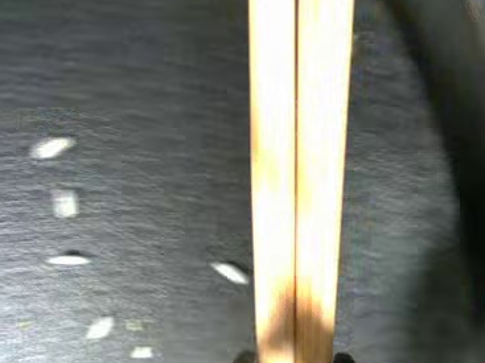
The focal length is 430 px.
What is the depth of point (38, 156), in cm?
9.3
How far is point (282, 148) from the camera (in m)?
0.08
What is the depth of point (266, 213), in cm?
8.2
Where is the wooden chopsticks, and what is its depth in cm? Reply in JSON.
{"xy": [300, 165], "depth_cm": 8.0}
